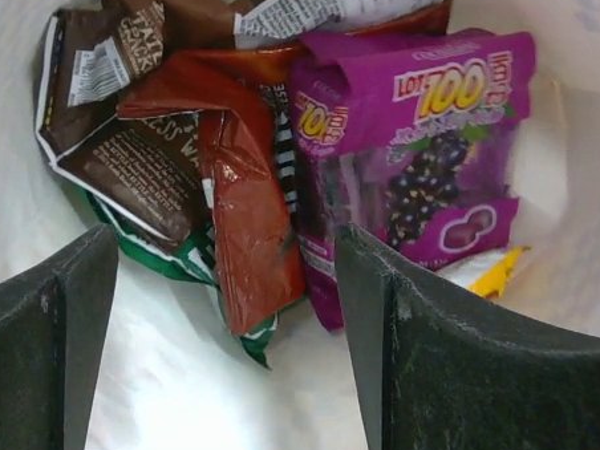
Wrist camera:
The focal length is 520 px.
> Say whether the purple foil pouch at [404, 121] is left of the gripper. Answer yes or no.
No.
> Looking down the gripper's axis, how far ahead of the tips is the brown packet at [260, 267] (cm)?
6.4 centimetres.
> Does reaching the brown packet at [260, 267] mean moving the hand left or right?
Right.
